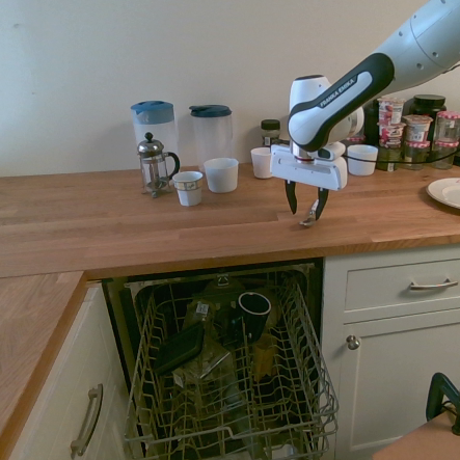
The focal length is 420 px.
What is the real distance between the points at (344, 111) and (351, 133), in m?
0.133
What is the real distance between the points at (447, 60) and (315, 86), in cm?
29.8
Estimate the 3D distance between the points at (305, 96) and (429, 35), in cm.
31.0
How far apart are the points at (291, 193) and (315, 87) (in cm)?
28.4
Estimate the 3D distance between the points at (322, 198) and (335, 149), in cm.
13.4
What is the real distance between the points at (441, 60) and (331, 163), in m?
0.343
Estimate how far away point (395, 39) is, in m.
0.694
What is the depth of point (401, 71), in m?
0.694
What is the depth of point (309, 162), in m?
0.982
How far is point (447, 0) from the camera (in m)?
0.624
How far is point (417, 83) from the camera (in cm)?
72.2
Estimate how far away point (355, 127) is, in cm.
87.8
